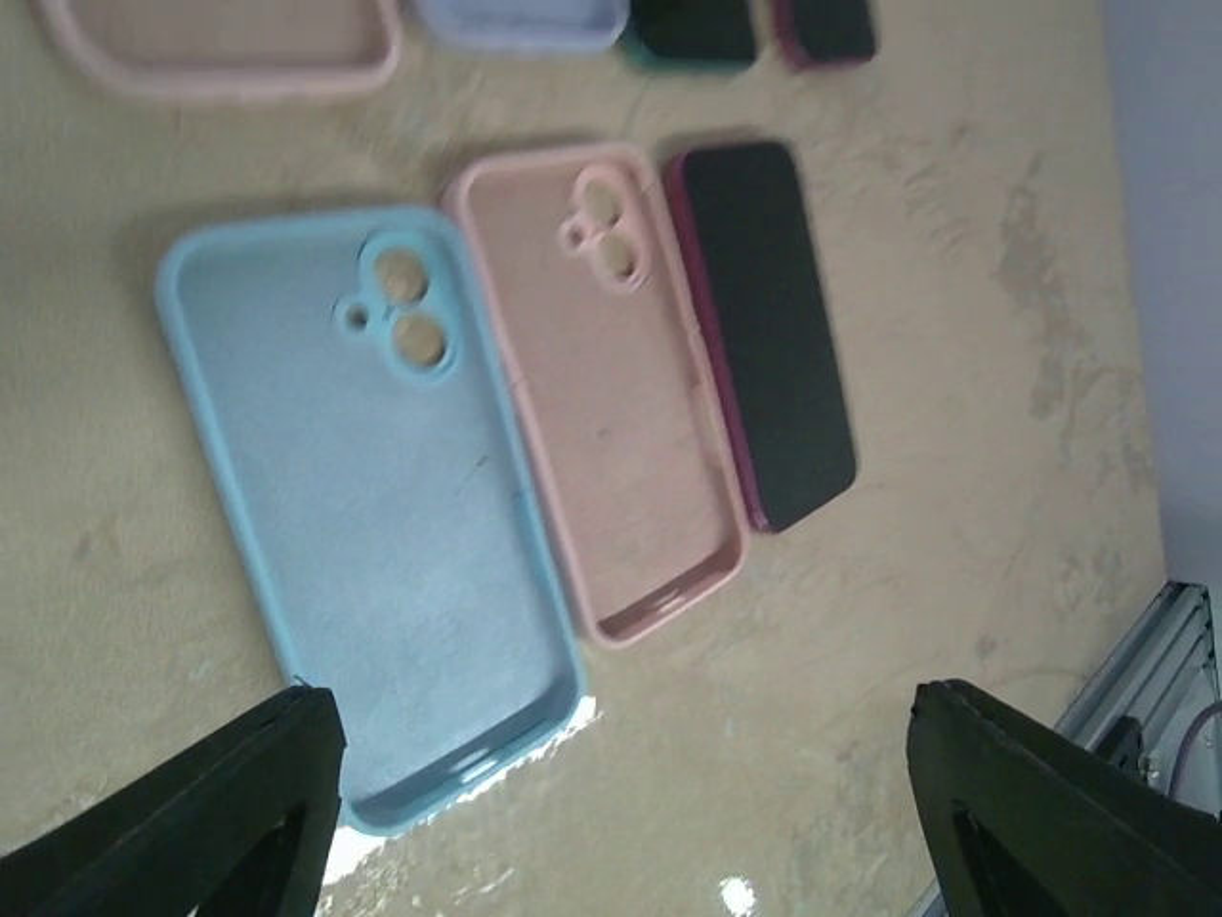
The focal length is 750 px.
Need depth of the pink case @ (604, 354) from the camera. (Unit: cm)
24.1
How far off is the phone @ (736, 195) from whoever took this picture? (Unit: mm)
276
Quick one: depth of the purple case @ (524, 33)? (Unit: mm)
224
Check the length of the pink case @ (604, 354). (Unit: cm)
15.4
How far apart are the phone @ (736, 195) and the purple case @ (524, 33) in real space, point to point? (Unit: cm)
9.4
